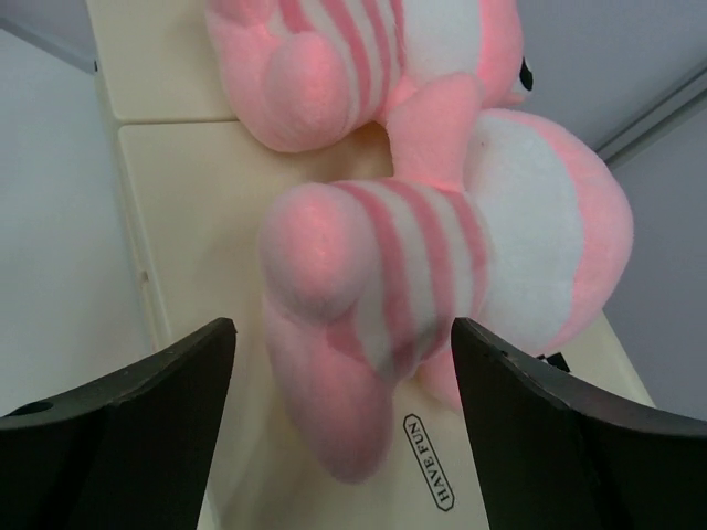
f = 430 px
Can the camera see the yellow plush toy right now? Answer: nope
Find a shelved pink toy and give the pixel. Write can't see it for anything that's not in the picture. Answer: <442, 254>
